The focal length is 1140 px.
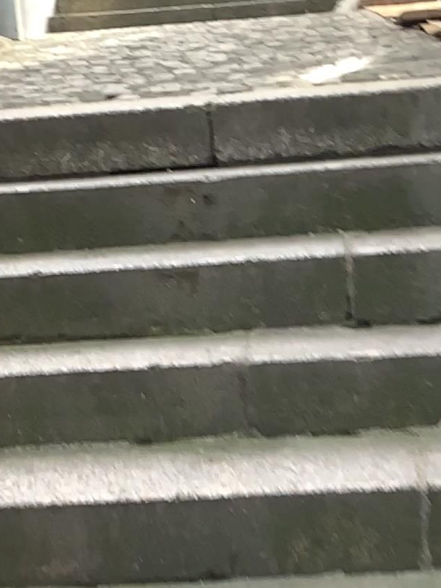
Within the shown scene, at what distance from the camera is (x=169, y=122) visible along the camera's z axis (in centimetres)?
304

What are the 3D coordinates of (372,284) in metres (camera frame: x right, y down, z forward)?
(0.34, -0.02, 2.51)

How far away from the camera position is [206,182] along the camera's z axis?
2947mm

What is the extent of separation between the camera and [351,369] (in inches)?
88.2

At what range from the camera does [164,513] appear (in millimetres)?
1982

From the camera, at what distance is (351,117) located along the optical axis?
117 inches

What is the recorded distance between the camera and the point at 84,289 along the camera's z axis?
2.62 meters

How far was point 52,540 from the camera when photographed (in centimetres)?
199

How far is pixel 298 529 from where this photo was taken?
1.96 meters

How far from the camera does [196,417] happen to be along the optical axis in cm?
225
